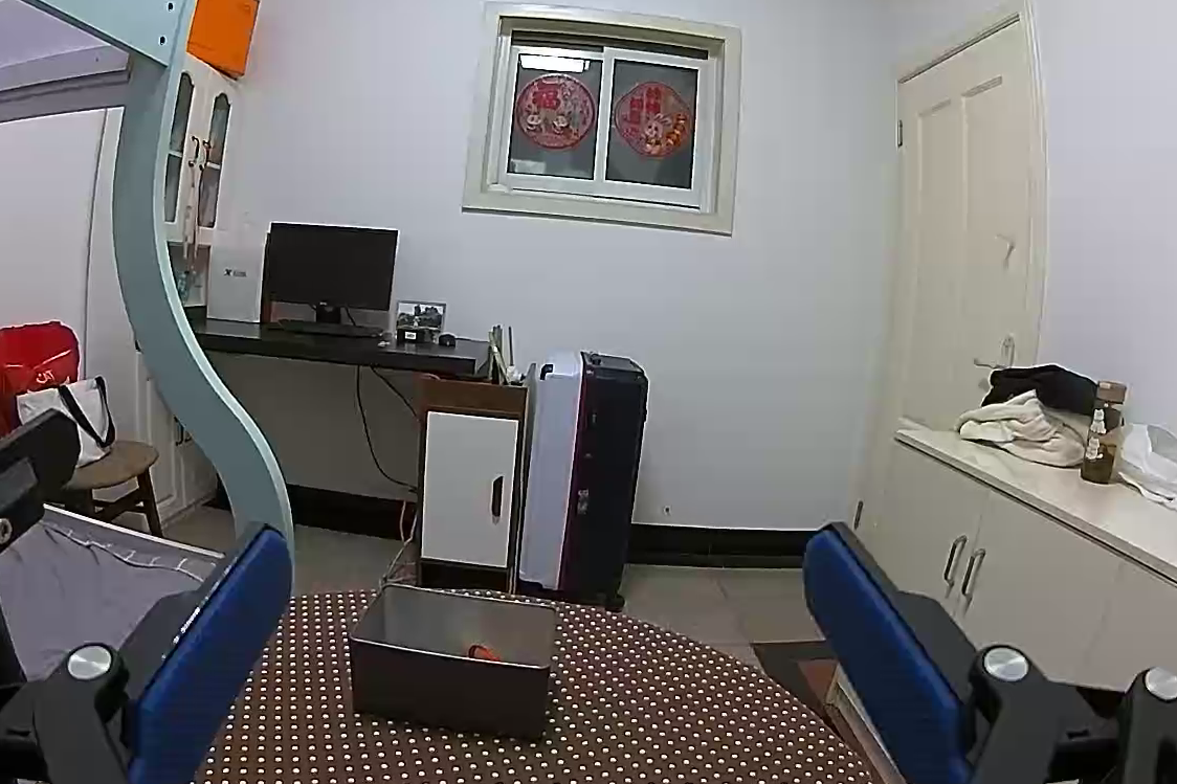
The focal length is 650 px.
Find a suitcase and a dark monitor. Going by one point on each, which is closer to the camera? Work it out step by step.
Suitcase: at (584, 400), depth ≈ 184.5 cm
Dark monitor: at (328, 268), depth ≈ 223.2 cm
Comparison: 184.5 < 223.2
Closer to the camera: suitcase
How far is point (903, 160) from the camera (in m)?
2.209
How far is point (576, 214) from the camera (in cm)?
234.4
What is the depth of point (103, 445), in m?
1.509
